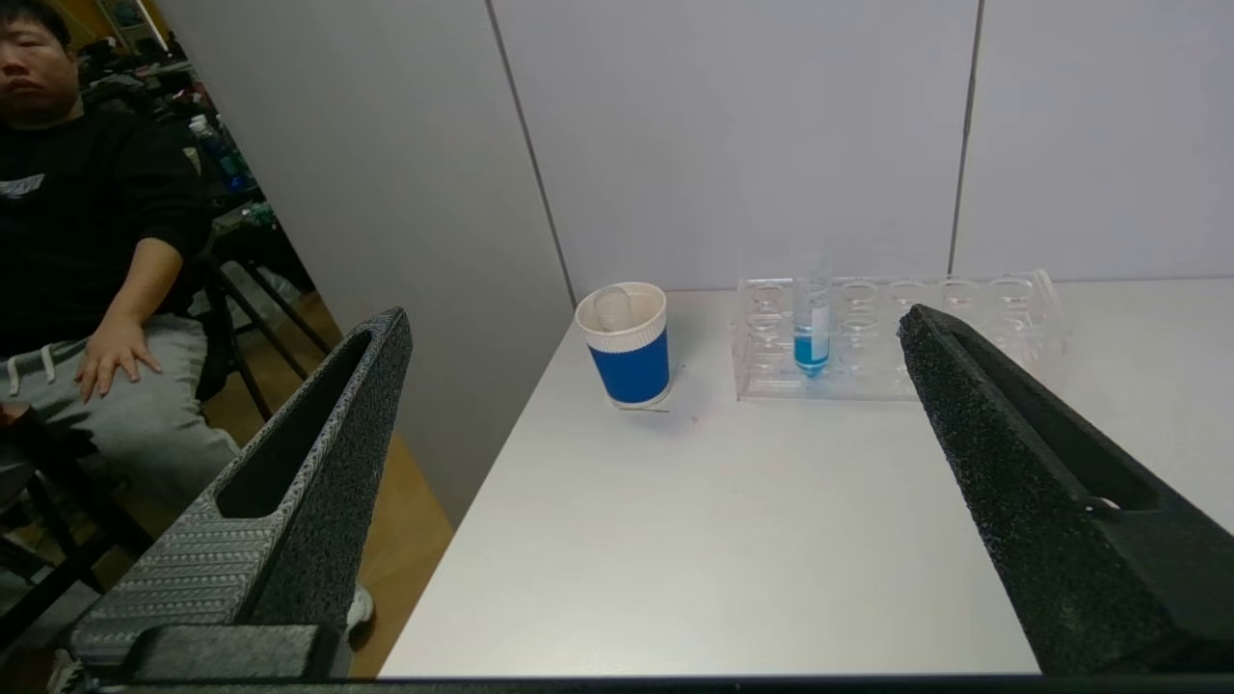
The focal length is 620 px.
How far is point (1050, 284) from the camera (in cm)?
56.3
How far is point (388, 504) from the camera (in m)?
1.735
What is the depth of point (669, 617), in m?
0.393
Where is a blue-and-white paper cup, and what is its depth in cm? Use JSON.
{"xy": [628, 350], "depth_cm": 51.8}
